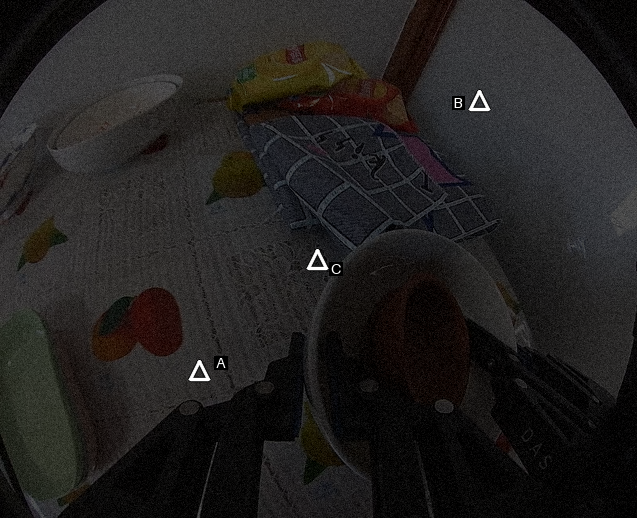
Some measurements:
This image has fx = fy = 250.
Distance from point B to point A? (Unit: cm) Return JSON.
{"value_cm": 56.6}
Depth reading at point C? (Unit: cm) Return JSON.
{"value_cm": 20.2}
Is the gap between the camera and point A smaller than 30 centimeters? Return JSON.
{"value": true}
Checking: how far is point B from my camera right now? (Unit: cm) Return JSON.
{"value_cm": 28.6}
